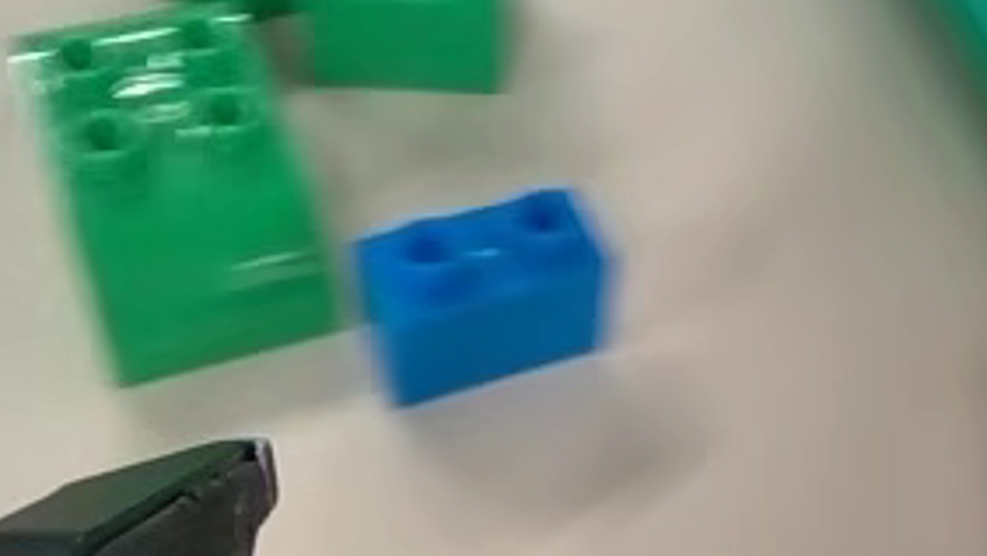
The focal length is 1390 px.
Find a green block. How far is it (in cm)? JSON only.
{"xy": [183, 180], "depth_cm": 19.0}
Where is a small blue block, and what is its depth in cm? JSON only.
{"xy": [484, 295], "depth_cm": 18.5}
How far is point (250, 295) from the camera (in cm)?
18.7
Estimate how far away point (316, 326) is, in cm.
19.8
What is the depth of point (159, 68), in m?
0.201
